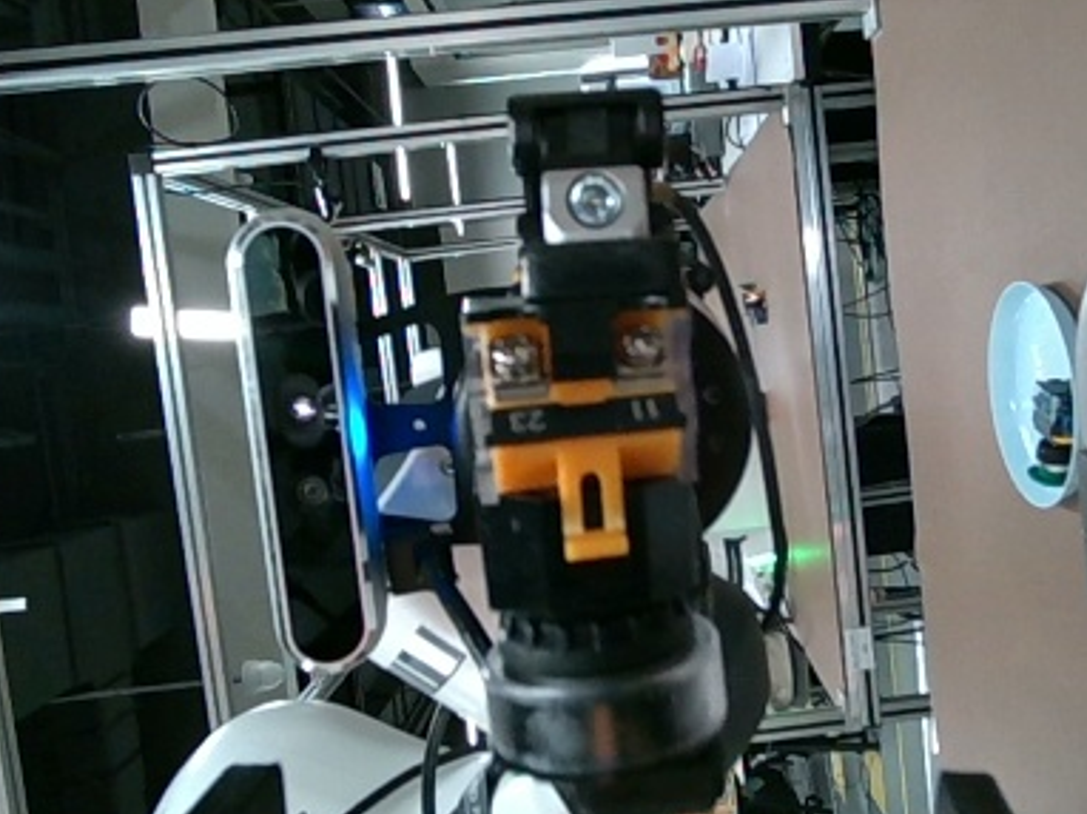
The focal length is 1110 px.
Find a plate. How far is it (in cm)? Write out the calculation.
Location: (1031, 325)
Edges: (1030, 282), (1034, 504)
Size in pixels = √((1034 - 1030)² + (504 - 282)²) = 222 px
True size ≈ 17.9 cm
Distance from the camera = focal length · true size / size in pixels = 1110 · 17.9 / 222 = 89.5 cm
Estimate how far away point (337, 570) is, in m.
0.292
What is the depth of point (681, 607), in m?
0.216
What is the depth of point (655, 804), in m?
0.219
